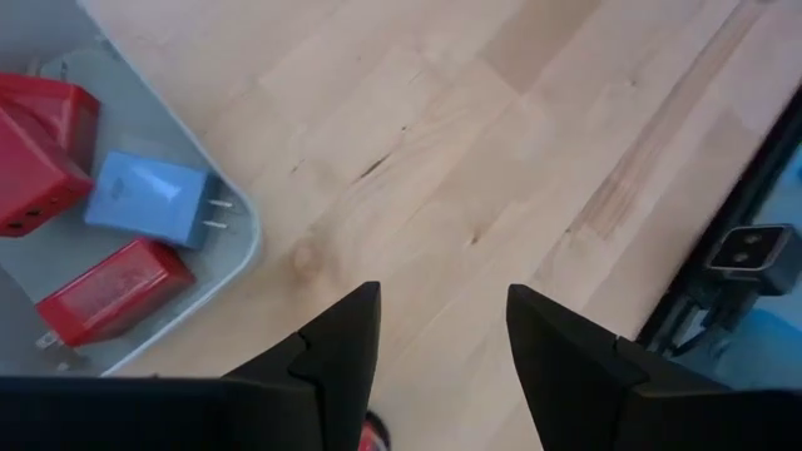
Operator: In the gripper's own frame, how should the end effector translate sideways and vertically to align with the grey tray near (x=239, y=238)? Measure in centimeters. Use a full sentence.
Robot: The gripper should go 12 cm to the left and 4 cm down.
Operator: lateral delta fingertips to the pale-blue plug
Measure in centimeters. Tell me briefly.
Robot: Close to 16 cm to the left.
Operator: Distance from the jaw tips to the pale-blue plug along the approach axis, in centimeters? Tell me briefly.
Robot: That'd be 12 cm.
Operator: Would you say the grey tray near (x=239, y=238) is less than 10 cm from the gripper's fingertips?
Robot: no
